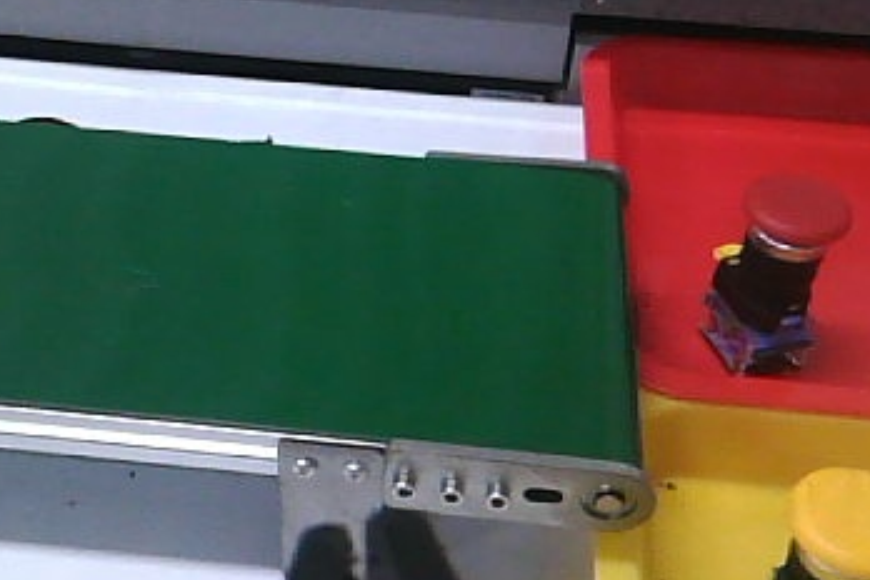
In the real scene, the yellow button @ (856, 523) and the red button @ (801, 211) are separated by fourteen centimetres, point to point.
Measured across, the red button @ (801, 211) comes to four centimetres.
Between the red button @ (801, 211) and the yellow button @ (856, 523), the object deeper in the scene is the red button.
